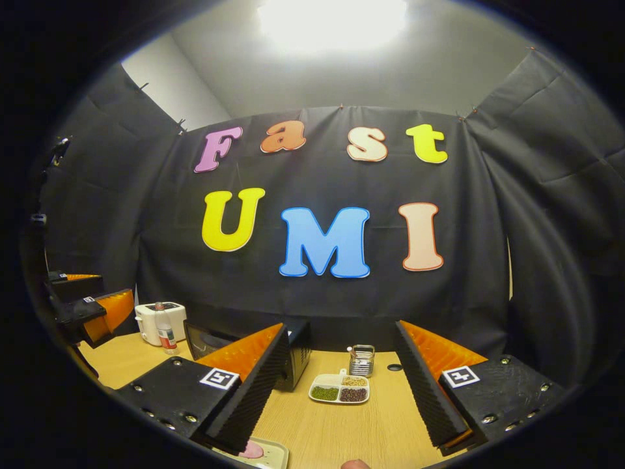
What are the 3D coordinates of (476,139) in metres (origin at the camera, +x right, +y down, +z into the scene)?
(0.845, -0.592, 0.742)

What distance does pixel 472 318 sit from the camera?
574 millimetres

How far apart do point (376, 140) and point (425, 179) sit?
0.312 meters

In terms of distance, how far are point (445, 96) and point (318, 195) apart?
123.6 cm

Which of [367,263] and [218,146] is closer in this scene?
[367,263]

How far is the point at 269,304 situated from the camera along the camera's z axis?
0.757 meters

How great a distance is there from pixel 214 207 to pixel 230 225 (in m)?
0.149

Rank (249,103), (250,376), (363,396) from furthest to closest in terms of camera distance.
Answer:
(249,103), (363,396), (250,376)

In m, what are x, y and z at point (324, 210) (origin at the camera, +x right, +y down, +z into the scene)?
(0.045, -0.104, 0.794)

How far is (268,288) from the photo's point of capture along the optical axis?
2.529 ft

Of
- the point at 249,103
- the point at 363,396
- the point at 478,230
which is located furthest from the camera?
the point at 249,103

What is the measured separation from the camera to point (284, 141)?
926 millimetres

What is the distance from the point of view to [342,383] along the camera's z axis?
0.424 metres

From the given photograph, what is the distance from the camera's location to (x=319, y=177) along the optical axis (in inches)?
32.93

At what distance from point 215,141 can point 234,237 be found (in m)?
0.703

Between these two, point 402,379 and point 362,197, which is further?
point 362,197

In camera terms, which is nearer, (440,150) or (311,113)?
(440,150)

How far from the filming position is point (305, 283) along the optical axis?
2.458 feet

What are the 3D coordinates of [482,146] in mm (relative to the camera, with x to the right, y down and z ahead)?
(849, -529, 710)

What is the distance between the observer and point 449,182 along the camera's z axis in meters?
0.739

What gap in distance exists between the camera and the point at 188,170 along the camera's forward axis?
100.6cm

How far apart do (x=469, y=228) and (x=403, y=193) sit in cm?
32.7

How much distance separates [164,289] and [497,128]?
6.409ft
